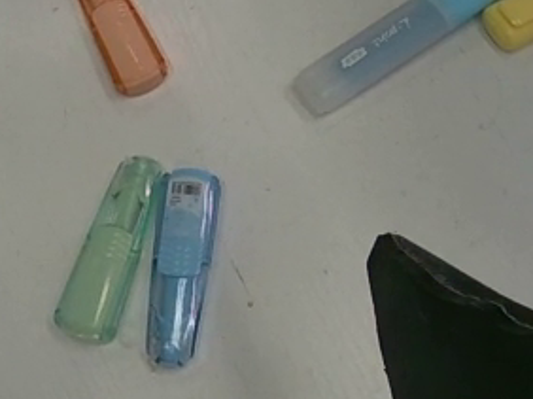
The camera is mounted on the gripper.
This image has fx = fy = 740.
The pale blue highlighter @ (373, 53), as compared with the orange highlighter @ (135, 59), is found further to the right in the image.
The way the green highlighter @ (93, 301) must go, vertically in the frame, to land at the orange highlighter @ (135, 59) is up.
For the pale blue highlighter @ (373, 53) versus the green highlighter @ (93, 301) in the camera frame, the vertical direction is up.
For the green highlighter @ (93, 301) to get to the pale blue highlighter @ (373, 53), it must be dragged across the image to the right.
